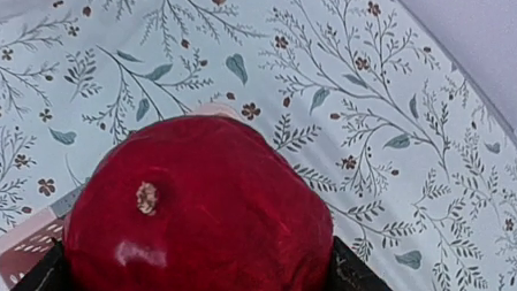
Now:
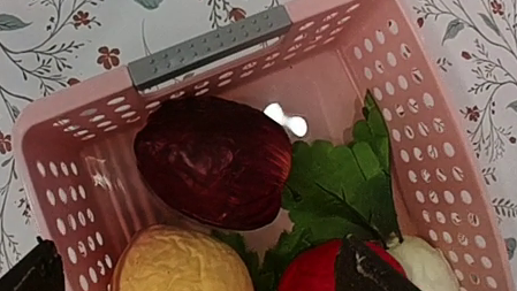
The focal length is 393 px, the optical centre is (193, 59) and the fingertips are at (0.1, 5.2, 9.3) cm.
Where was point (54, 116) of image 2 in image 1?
[14, 245]
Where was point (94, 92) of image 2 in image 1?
[35, 227]
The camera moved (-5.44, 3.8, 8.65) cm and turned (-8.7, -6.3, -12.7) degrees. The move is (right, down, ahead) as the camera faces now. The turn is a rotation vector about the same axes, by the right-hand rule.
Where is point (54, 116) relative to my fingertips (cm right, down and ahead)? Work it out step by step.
In image 1: (14, 245)
Lens distortion: too large to triangulate
Depth ~ 17.0 cm
Right of the camera ~ -6.3 cm
Down from the camera ~ 2.6 cm
Offset = (right, down, depth) - fingertips = (-6.3, 2.6, 17.0) - (0.1, 5.2, 9.3) = (-6.4, -2.6, 7.7) cm
Between the fingers? no
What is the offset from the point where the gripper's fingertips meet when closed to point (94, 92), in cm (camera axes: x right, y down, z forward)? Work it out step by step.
In image 1: (35, 227)
Lens distortion: too large to triangulate
Depth ~ 17.2 cm
Right of the camera = (x - centre x) * depth / focal length = (94 - 193) * 17.2 / 393 = -4.3 cm
Down from the camera = (y - centre y) * depth / focal length = (92 - 59) * 17.2 / 393 = 1.4 cm
Offset = (right, down, depth) - fingertips = (-4.3, 1.4, 17.2) - (0.1, 5.2, 9.3) = (-4.4, -3.8, 7.9) cm
Between the fingers? no
